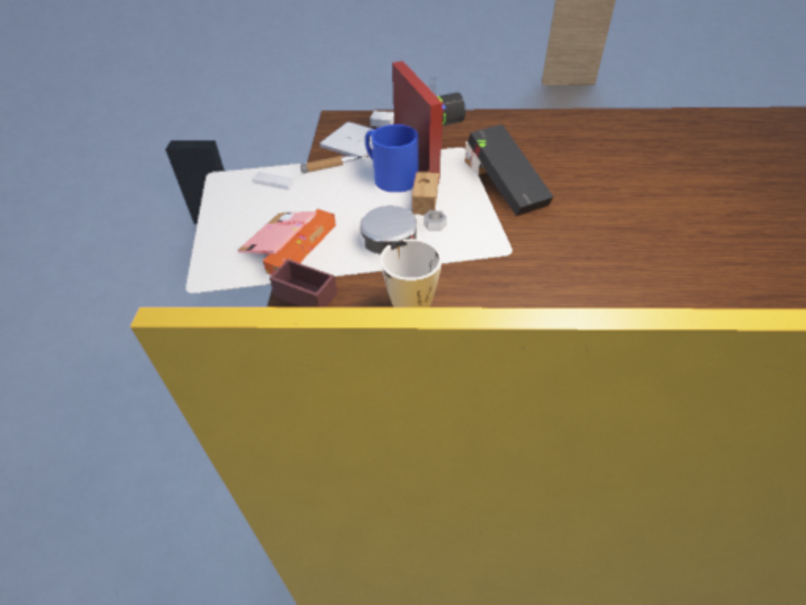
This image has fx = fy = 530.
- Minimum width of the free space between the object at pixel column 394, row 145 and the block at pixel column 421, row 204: 9 millimeters
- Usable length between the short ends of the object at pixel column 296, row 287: 68 millimeters
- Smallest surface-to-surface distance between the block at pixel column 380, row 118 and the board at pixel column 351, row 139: 23 millimeters
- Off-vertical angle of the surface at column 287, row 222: 70 deg
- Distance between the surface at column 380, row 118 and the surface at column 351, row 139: 83 millimeters
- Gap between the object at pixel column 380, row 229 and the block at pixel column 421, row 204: 26 millimeters
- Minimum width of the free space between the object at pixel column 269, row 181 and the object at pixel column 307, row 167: 24 millimeters
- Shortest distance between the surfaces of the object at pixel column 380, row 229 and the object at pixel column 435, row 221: 19 millimeters
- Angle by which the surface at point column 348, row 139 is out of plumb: 90 deg
